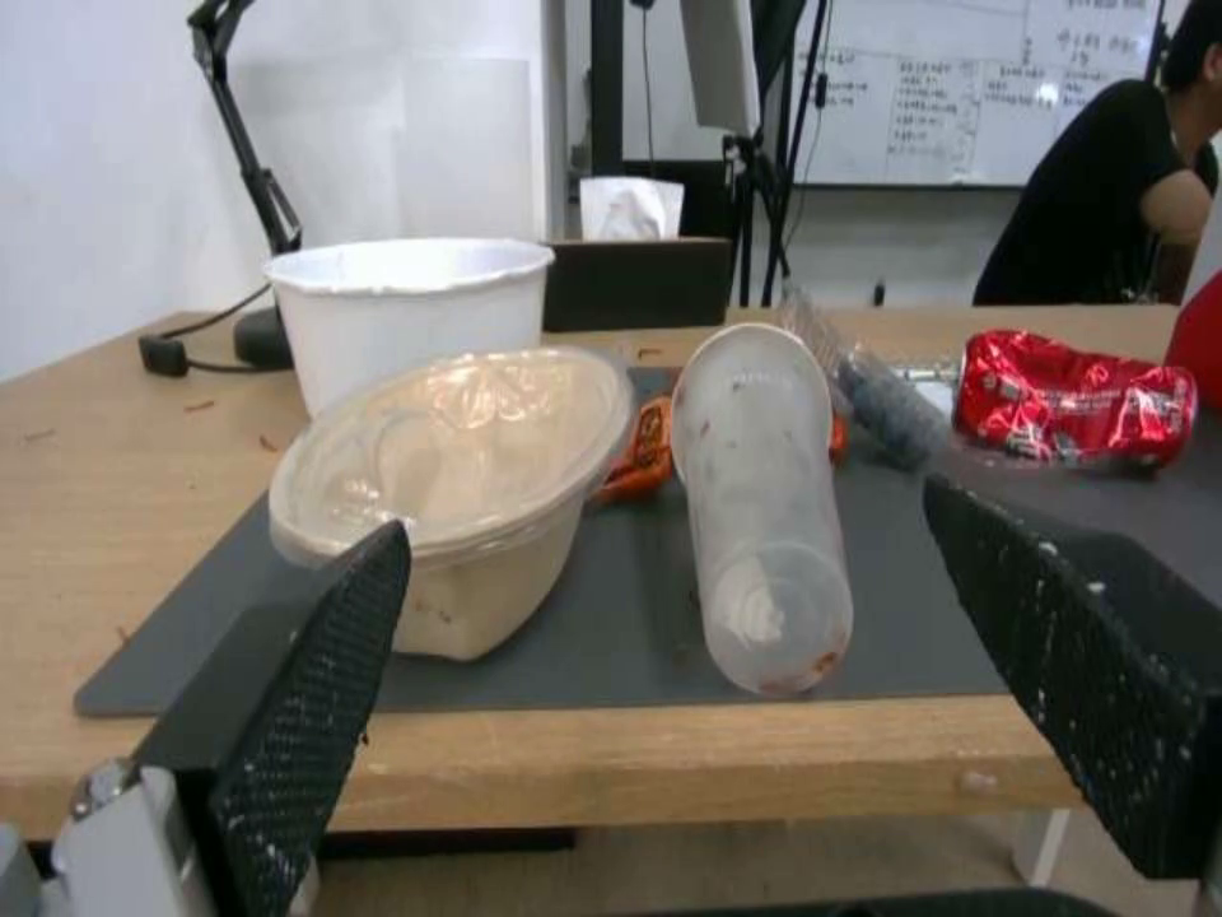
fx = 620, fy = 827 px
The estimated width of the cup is 0.061 m.
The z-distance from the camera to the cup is 0.237 m.
